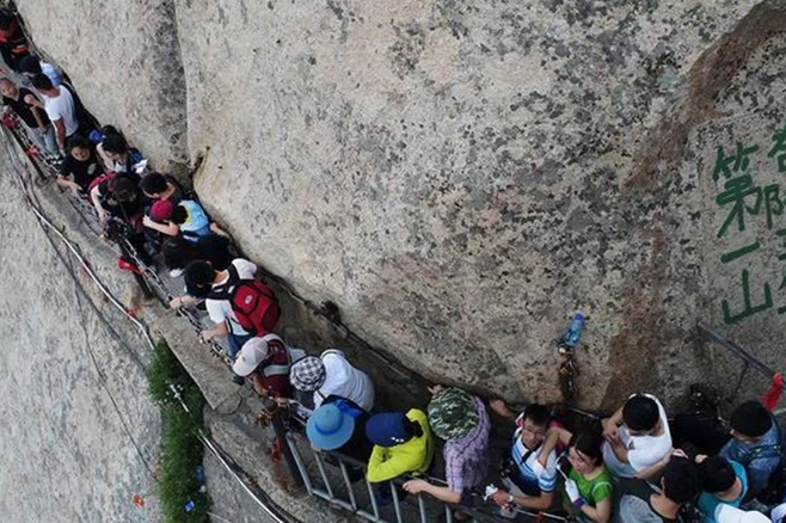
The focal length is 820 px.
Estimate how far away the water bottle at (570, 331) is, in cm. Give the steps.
Edge pixels: (583, 312), (565, 350)
Actual size: about 26.9 cm
Size in pixels = sqrt((583 - 565)^2 + (350 - 312)^2) = 42 px
Distance from the camera = focal length * actual size / size in pixels = 820 * 26.9 / 42 = 525.2 cm
